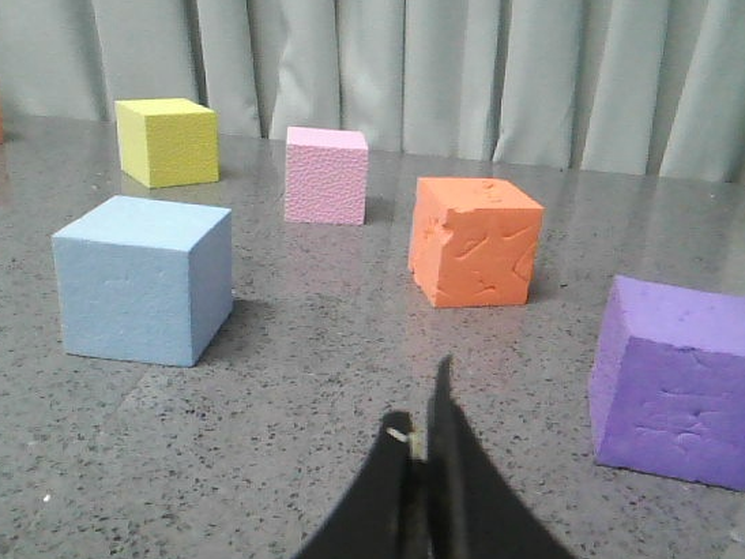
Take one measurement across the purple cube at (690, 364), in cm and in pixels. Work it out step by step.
True span ≈ 8.0 cm
Edge pixels: (669, 476), (704, 291)
Span in the image = √((704 - 669)² + (476 - 291)²) = 188 px
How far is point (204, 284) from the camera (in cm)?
31.5
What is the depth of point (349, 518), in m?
0.080
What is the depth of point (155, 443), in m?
0.260
